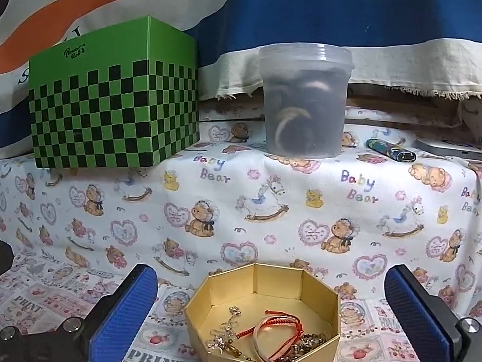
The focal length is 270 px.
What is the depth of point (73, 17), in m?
0.229
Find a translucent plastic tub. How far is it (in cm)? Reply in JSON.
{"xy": [305, 79], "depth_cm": 22.4}
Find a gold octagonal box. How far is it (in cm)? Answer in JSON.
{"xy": [255, 289], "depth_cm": 26.6}
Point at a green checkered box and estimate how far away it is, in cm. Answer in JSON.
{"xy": [112, 95], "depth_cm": 19.8}
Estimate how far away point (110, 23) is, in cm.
25.9
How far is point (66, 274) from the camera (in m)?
0.259
